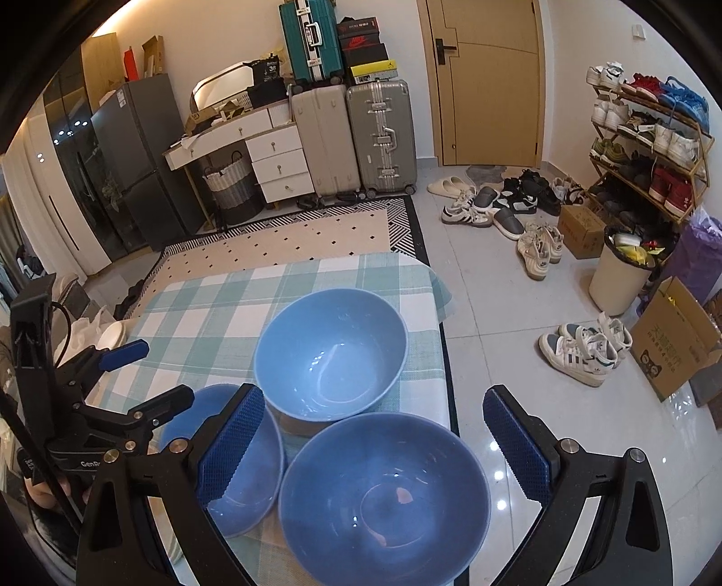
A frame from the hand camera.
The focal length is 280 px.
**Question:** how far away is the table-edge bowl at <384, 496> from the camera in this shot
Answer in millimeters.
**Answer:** 264 millimeters.

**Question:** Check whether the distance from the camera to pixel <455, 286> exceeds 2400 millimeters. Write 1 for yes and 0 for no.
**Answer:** 0

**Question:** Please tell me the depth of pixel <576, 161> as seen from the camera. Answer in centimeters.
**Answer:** Estimated at 160 centimeters.

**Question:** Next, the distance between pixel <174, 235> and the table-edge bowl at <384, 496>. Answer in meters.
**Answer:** Roughly 2.70 meters in a straight line.

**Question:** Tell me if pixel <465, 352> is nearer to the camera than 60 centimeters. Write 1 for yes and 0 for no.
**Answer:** 0

